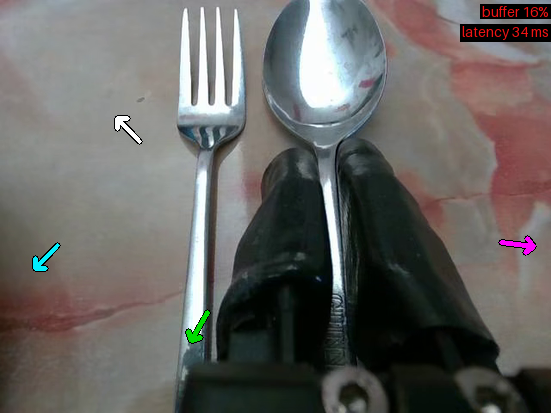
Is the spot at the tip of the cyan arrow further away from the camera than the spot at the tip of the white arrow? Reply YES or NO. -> NO
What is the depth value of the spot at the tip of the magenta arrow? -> 0.102m
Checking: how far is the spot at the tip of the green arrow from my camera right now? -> 0.078m
